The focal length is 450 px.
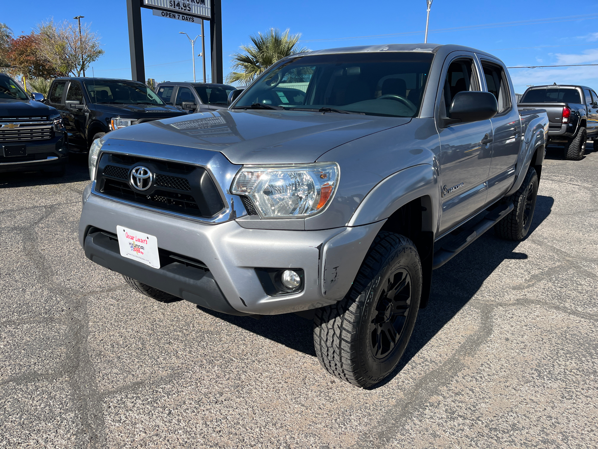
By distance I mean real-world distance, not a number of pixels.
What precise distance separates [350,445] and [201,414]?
708 mm

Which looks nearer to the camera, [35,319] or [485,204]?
[35,319]

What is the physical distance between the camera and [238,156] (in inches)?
76.6

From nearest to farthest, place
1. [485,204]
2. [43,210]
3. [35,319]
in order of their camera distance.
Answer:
[35,319] → [485,204] → [43,210]

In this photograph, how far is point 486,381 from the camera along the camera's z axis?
2.42 meters

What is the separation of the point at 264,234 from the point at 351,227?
1.23ft

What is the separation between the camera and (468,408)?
7.27ft

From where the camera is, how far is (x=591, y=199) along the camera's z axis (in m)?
7.20

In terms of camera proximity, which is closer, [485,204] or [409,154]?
[409,154]

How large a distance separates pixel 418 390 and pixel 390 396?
0.54ft

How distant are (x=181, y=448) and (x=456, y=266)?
2998 millimetres

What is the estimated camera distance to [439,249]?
3.05 metres

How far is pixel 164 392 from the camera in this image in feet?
7.44

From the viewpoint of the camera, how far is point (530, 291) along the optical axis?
3609 mm

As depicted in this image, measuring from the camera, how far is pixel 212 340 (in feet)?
9.03

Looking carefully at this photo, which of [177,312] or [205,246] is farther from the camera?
[177,312]

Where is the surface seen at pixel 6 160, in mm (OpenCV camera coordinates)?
(-4200, -916, 6426)

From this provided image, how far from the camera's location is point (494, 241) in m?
4.92

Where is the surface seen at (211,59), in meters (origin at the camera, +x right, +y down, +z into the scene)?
(-3.15, -5.94, 16.08)

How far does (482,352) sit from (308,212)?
5.19 feet

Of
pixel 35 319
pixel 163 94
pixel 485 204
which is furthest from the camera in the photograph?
pixel 163 94

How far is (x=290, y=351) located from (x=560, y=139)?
11.4m

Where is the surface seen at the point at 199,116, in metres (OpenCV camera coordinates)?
(-0.62, -0.67, 2.80)
